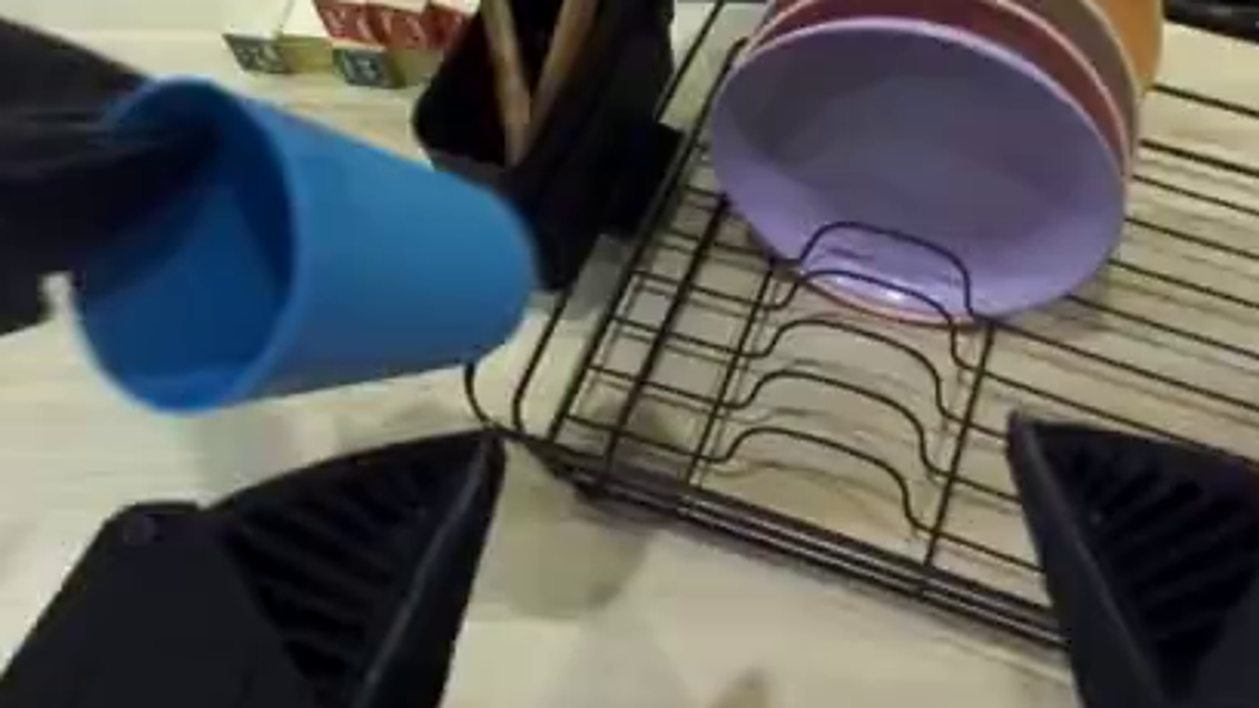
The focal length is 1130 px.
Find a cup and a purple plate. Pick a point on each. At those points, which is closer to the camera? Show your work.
Cup: pixel (327, 269), depth ≈ 24.1 cm
Purple plate: pixel (915, 161), depth ≈ 48.3 cm
Comparison: 24.1 < 48.3
Closer: cup
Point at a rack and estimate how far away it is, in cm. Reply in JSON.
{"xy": [737, 404], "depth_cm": 52.7}
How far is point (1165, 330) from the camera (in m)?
0.545
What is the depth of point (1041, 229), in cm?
48.4
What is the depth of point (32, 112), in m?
0.237
